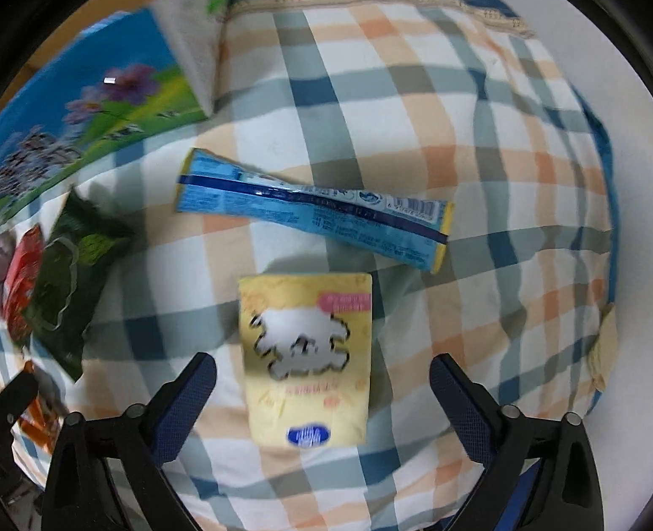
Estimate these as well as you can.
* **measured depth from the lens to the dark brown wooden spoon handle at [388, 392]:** Not in the image.
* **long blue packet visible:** Yep.
